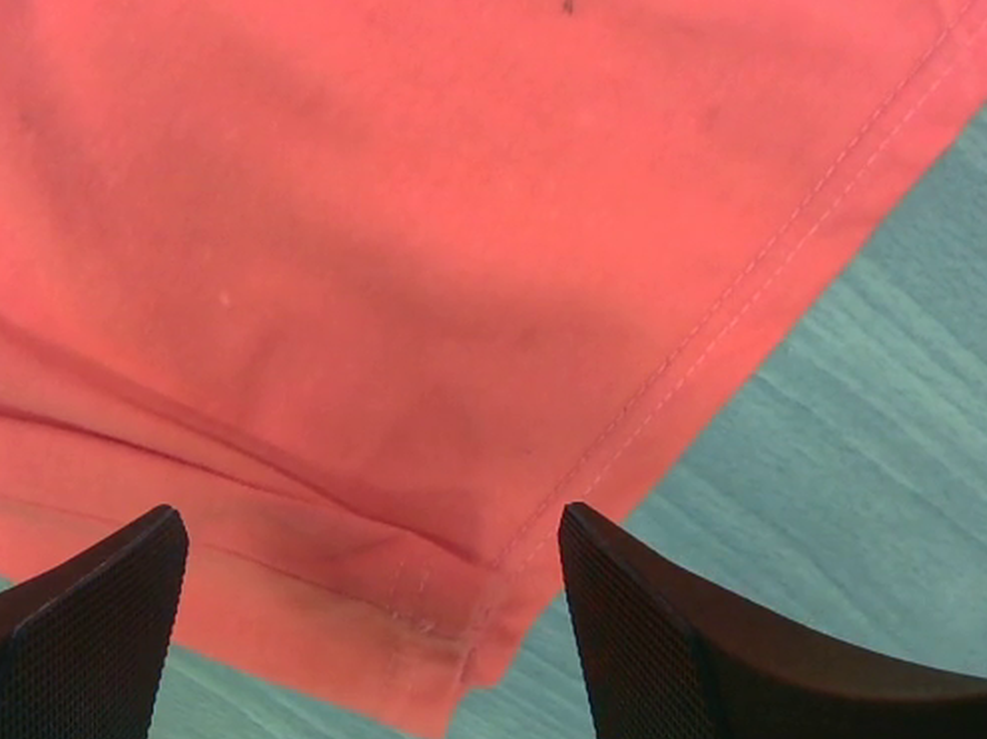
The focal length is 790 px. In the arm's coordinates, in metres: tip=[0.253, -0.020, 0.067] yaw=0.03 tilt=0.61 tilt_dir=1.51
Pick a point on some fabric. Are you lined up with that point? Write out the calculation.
Fabric: pixel (363, 253)
Where the gripper would land, going straight down: (365, 455)
Error right in the image ≈ 0.001 m
Error up in the image ≈ 0.048 m
Image right, in the arm's axes = (cos(yaw), sin(yaw)) = (cos(0.03), sin(0.03)) = (1.000, 0.030)
Image up, in the arm's axes = (-sin(yaw), cos(yaw)) = (-0.030, 1.000)
Move = error right * image right + error up * image up = 0.001 * (1.000, 0.030) + 0.048 * (-0.030, 1.000) = (0.000, 0.048) m
Goal = tip + move = (0.253, -0.020) + (0.000, 0.048) = (0.253, 0.028) m
Length of the move = sqrt(0.000^2 + 0.048^2) = 0.048 m
Lined up (within 0.02 m)? 0.048 >= 0.02, so no
